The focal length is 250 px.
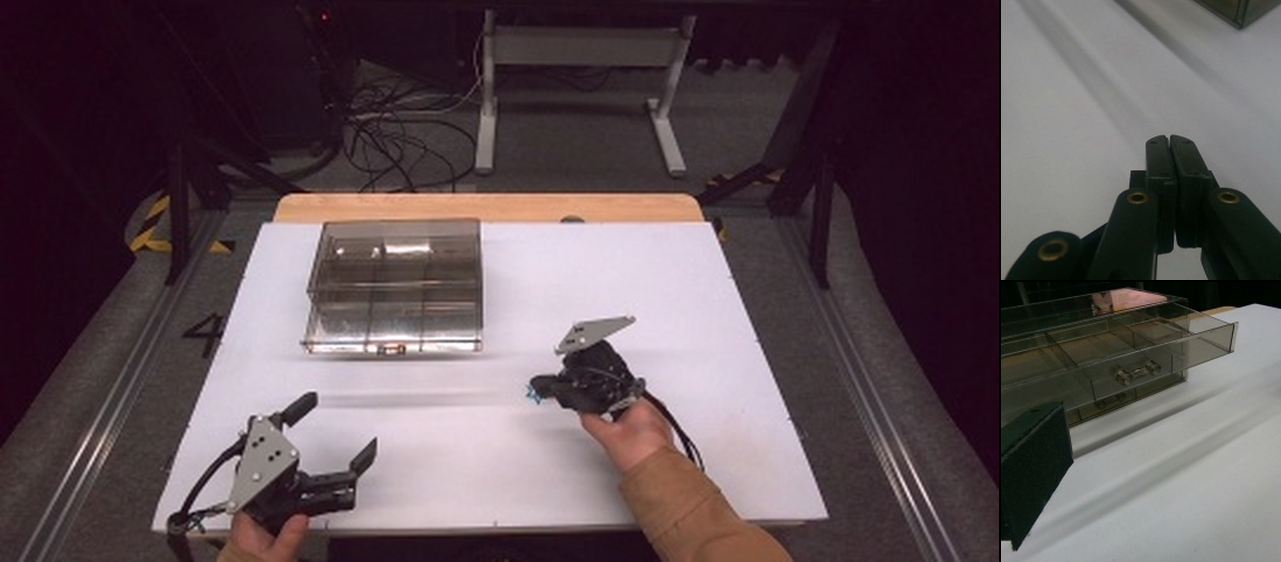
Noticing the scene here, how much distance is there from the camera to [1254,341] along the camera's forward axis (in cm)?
45.0

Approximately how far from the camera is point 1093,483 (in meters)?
0.222

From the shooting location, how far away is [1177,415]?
0.289m

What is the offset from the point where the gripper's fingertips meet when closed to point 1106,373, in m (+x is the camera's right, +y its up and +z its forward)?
(-0.047, 0.038, 0.084)

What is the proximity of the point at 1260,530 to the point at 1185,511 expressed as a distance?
5.4cm

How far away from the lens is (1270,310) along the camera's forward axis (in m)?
0.616

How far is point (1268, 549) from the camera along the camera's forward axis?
158mm

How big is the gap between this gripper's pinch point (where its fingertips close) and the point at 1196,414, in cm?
18.3

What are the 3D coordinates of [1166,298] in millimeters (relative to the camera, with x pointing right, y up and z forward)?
(31, 152, 309)

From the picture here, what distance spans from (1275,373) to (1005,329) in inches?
13.99

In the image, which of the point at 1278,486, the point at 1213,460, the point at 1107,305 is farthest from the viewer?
the point at 1107,305

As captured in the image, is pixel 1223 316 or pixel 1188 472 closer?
pixel 1188 472

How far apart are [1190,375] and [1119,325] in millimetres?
129

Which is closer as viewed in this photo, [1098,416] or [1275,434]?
[1275,434]

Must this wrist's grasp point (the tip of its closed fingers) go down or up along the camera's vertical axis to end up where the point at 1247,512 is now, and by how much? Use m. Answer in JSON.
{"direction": "down", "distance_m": 0.066}

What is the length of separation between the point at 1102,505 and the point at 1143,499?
3.3 centimetres

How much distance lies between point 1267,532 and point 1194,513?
2.07 inches

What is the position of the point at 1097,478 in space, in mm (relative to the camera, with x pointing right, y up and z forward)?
(-37, -49, 226)

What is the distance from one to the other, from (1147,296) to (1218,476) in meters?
0.253

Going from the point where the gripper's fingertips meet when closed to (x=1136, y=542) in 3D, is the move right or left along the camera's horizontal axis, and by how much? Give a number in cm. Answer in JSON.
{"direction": "left", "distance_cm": 2.5}

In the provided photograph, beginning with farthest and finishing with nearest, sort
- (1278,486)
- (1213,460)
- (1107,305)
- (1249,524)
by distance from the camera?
(1107,305)
(1213,460)
(1278,486)
(1249,524)

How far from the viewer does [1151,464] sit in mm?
233

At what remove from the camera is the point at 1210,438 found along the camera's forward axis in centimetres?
25.2

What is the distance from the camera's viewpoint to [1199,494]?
200 mm

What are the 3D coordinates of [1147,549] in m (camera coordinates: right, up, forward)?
(0.005, -0.086, 0.169)

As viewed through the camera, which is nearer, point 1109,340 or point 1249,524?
point 1249,524

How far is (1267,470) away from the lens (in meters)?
0.210
